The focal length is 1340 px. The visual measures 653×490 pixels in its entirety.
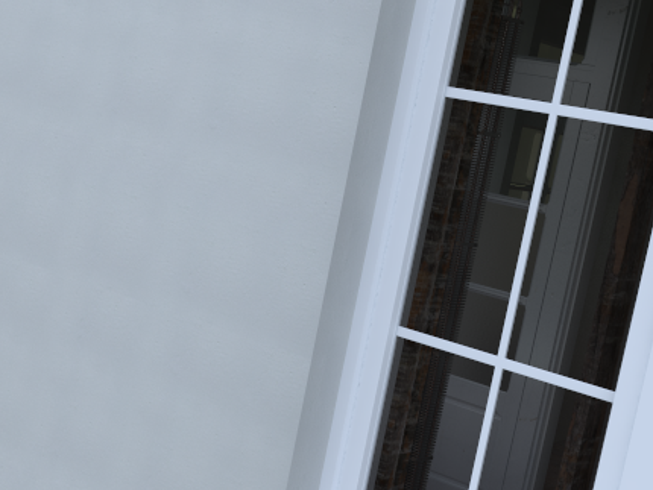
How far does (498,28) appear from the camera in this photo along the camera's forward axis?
4.70m

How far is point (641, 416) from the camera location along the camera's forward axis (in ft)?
8.79

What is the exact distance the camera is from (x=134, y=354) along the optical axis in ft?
12.2

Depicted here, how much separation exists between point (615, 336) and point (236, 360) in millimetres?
2712

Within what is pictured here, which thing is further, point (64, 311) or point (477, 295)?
point (477, 295)

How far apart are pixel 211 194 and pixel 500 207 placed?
3.00 metres

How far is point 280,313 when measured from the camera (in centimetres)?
340

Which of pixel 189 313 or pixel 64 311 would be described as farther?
pixel 64 311

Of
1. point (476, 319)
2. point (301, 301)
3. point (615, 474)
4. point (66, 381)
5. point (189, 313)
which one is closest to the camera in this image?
point (615, 474)

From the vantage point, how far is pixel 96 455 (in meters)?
3.78

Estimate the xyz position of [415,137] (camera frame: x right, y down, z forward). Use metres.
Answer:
(0.20, -0.24, 3.03)

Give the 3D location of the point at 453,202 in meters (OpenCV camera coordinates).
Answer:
(0.44, -0.15, 4.72)

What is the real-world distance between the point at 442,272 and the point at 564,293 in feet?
4.91

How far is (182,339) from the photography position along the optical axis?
3.60 metres

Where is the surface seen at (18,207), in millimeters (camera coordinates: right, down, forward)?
(-932, -116, 4021)

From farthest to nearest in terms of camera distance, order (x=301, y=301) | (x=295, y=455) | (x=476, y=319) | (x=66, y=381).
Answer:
(x=476, y=319), (x=66, y=381), (x=301, y=301), (x=295, y=455)

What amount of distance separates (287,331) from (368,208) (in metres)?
0.49

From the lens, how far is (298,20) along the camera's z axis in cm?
340

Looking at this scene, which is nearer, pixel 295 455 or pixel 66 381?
pixel 295 455

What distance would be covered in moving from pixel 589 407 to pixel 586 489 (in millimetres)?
405

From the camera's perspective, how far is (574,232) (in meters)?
6.08

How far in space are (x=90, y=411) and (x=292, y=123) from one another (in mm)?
1062

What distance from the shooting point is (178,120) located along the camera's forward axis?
3634mm
